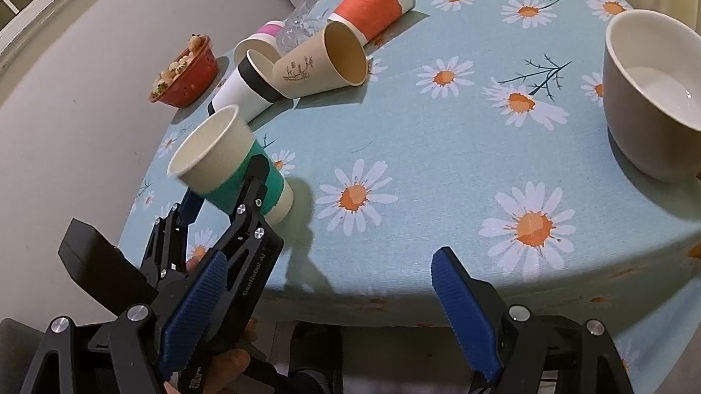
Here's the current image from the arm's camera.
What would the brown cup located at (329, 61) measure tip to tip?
0.099 metres
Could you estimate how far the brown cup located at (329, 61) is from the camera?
0.260 metres
